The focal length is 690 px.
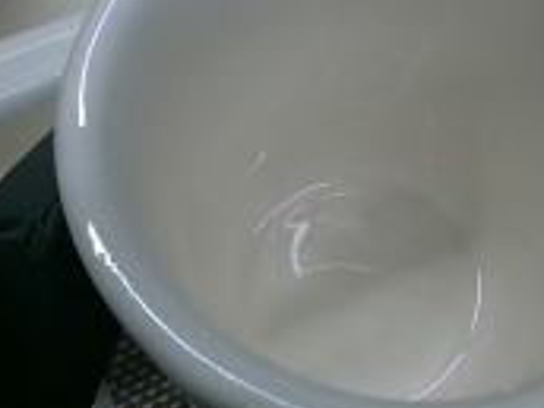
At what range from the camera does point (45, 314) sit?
0.251 ft

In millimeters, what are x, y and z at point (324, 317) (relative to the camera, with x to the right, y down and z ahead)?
(9, 18, 112)

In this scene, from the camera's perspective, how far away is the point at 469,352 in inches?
4.15

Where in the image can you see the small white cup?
[406, 162]

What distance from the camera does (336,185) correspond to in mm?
118

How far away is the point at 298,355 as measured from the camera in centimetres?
11.0

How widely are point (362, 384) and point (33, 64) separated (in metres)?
0.07

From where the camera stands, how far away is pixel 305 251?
117 mm

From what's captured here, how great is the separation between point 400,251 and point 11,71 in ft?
0.22

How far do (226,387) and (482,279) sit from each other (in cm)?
6.2

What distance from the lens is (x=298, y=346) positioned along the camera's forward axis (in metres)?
0.11

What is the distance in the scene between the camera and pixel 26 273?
2.93 inches

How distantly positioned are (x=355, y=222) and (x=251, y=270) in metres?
0.02

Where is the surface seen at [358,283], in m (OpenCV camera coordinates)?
(0.015, 0.013, 0.114)

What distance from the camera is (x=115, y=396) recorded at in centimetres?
12.1
